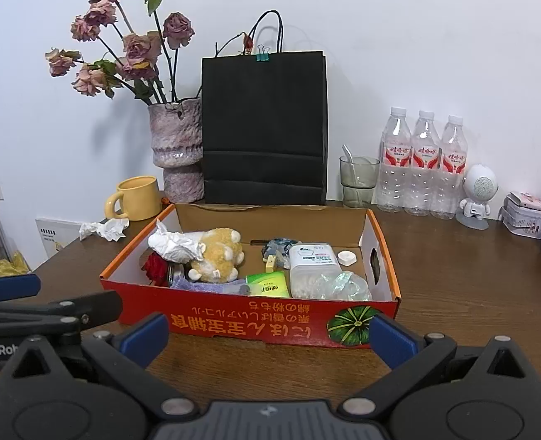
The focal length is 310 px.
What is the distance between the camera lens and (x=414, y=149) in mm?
585

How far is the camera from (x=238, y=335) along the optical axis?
323 mm

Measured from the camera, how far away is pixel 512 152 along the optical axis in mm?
549

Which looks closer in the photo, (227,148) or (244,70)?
(244,70)

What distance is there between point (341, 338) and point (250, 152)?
0.430 metres

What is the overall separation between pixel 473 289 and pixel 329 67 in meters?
0.526

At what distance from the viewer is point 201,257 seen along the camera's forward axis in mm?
376

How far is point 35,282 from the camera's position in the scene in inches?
7.96

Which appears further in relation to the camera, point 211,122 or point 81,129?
point 81,129

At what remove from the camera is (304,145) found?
0.584 m

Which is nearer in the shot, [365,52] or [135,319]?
[135,319]

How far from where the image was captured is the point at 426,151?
0.574 m

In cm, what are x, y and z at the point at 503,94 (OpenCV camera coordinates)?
(52.0, -29.5, 50.7)

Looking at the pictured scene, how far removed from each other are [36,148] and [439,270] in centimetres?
137.6

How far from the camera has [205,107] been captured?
0.610m

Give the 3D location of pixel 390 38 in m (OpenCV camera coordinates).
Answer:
(0.254, -0.396, 0.545)

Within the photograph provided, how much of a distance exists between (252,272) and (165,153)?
0.377m

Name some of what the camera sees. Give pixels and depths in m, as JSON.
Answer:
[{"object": "red cardboard box", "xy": [228, 323], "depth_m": 0.315}, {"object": "white cotton-swab tub", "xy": [313, 265], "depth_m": 0.383}, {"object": "yellow plush toy", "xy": [217, 257], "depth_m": 0.391}]
